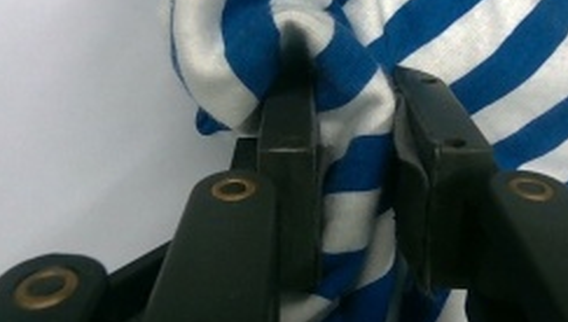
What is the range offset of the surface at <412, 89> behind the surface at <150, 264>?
Estimated 2.1 cm.

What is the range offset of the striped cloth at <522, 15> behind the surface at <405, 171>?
Estimated 2.0 cm.

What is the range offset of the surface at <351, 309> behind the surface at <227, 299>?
Estimated 4.0 cm.

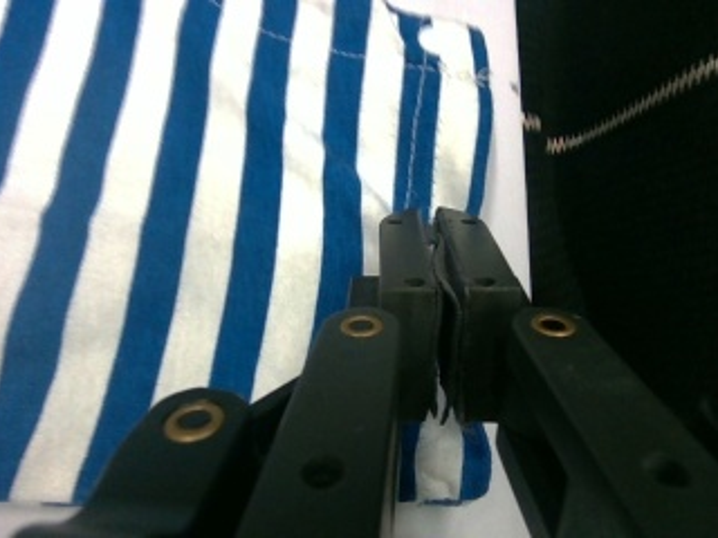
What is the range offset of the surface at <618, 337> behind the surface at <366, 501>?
Estimated 12.0 cm.

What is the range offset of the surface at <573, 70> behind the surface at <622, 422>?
Estimated 11.0 cm.

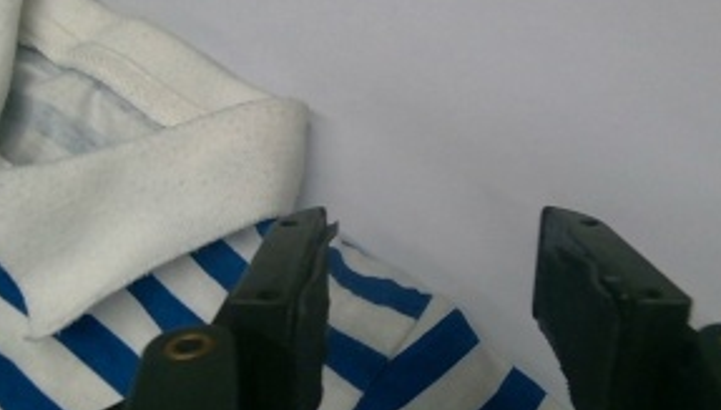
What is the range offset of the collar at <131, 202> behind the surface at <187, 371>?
Estimated 8.5 cm.

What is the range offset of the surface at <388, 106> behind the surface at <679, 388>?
Estimated 9.4 cm.

